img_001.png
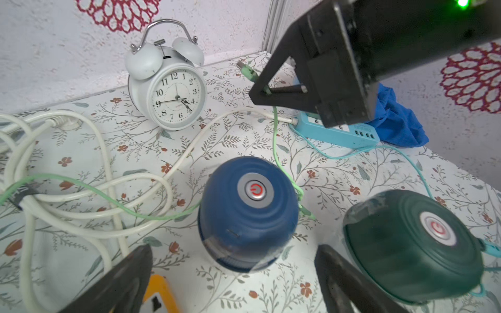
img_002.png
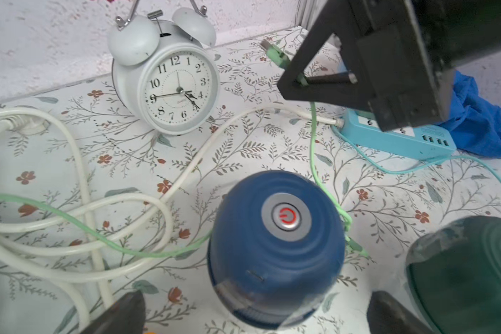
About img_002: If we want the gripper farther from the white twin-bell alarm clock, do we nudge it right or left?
right

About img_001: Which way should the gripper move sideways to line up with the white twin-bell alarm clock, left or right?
left

